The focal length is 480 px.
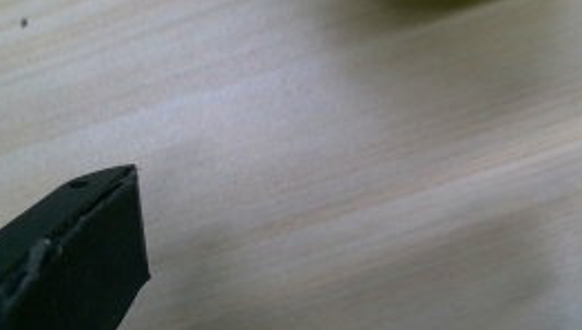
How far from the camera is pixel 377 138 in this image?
11.6 centimetres

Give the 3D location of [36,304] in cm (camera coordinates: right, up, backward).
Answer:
(-3.2, -1.8, -6.4)

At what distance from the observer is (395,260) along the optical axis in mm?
110

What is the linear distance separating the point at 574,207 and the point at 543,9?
51 millimetres

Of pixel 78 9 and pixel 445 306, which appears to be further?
pixel 78 9

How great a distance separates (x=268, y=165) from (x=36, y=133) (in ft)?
0.192

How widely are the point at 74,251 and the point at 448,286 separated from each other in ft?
0.256

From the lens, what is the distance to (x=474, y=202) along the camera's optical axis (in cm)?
11.1

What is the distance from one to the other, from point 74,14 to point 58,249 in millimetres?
83

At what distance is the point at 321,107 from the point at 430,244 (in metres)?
0.042

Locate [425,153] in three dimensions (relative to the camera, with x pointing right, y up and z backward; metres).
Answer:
(0.033, 0.003, -0.114)

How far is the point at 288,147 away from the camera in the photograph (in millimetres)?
118

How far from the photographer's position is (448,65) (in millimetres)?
118

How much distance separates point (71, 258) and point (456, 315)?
0.263 ft

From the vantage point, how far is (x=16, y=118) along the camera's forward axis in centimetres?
12.6

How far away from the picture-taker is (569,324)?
0.341 ft

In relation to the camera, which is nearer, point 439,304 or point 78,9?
point 439,304

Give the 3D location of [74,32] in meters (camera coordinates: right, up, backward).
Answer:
(-0.056, 0.034, -0.129)

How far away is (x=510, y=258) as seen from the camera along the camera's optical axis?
108 mm

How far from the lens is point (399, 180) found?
0.373 ft
